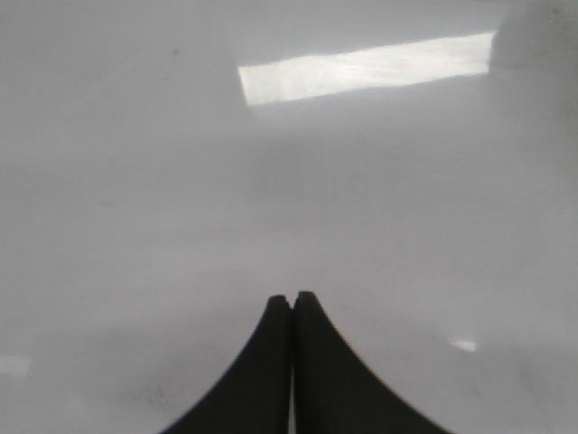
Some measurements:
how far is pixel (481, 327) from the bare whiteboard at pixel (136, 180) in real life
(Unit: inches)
5.7 in
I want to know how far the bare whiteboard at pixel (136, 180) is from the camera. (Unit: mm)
184 mm
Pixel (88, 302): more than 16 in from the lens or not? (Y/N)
N
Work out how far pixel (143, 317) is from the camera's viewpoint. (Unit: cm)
17.6 cm
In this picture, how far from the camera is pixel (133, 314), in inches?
7.0 in
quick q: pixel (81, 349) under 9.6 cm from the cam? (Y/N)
N
